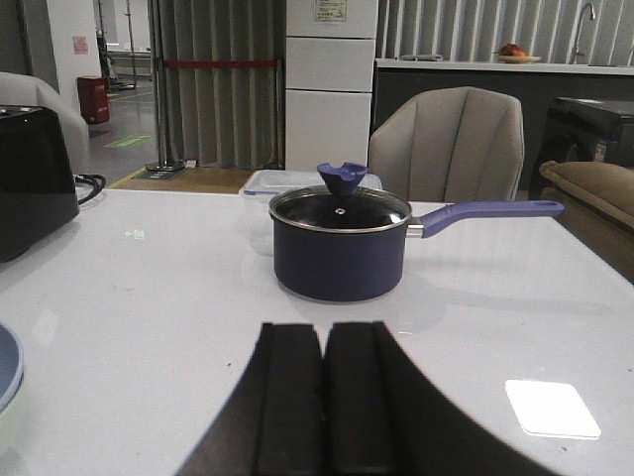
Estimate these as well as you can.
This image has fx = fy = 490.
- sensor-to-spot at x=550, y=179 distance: 1.7 m
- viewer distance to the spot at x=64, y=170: 0.7 m
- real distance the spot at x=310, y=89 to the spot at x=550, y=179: 2.0 m
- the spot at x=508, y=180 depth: 1.4 m
